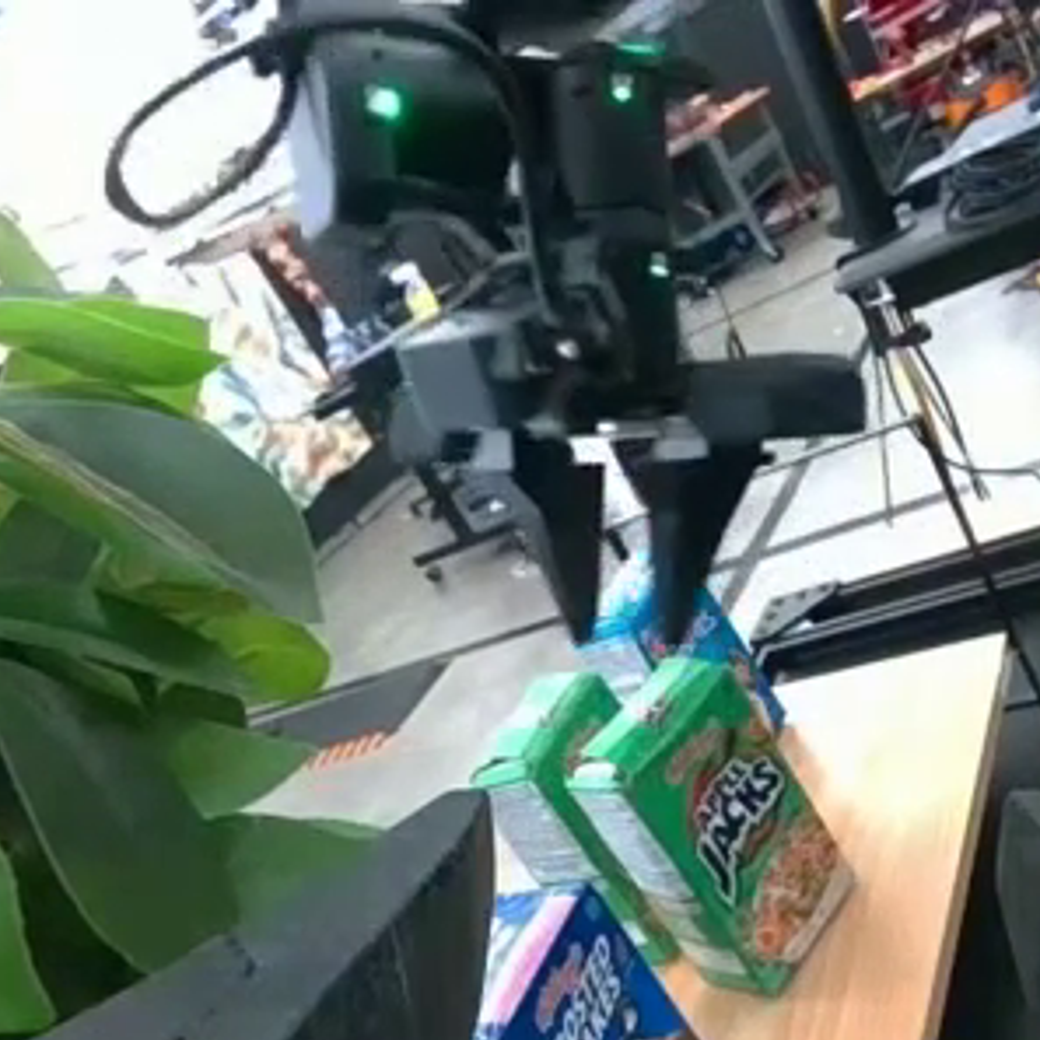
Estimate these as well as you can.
Operator: Any idea how wide the green cereal box at (688, 789) is? Reply in plain English.
Robot: 8.0 centimetres, roughly.
Operator: Figure out the length of the green cereal box at (688, 789). Reply in plain English.
Robot: Probably 13.0 centimetres.
Operator: Compare the green cereal box at (688, 789) with the blue cereal box at (579, 1031): which one is closer to the camera? Reply in plain English.
Robot: The blue cereal box is closest.
Operator: Report the point-to-point distance between the blue cereal box at (579, 1031) and the green cereal box at (688, 789). Reply in plain English.
Robot: Just about 11.9 centimetres.
